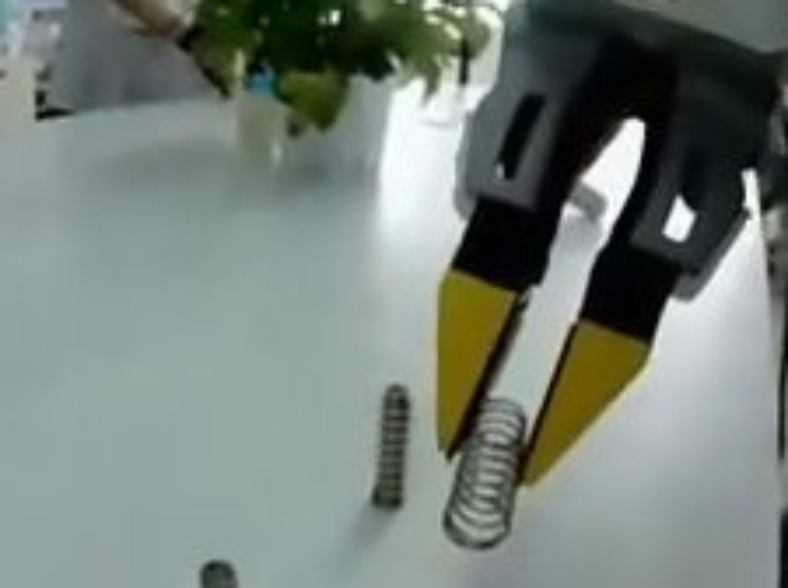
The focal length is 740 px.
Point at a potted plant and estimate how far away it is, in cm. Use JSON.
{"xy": [316, 19], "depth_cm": 77.7}
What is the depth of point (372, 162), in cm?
90.3
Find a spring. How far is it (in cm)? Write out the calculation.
Position in the image: (481, 509)
Opposite edges: (469, 549), (507, 399)
Apparent size = sqrt((507 - 469)**2 + (549 - 399)**2) = 155 px
Real size ~ 4.1 cm
Depth = focal length * real size / apparent size = 740 * 4.1 / 155 = 19.6 cm
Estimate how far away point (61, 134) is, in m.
1.09
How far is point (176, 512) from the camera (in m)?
0.31
